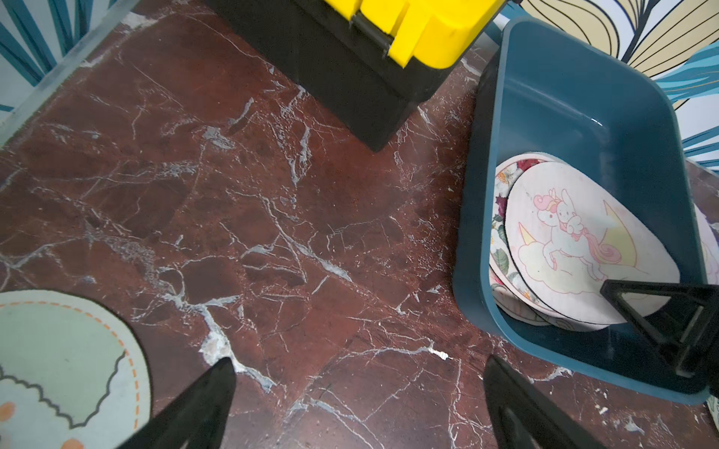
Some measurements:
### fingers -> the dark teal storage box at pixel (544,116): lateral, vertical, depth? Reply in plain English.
Approximately 0.265 m to the right, 0.054 m up and 0.321 m forward.

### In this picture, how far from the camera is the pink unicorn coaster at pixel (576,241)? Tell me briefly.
Close to 0.286 m.

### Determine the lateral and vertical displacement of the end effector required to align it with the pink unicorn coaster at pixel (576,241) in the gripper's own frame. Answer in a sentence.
The sideways and vertical offset from the gripper's axis to the pink unicorn coaster at pixel (576,241) is 0.248 m to the right and 0.058 m down.

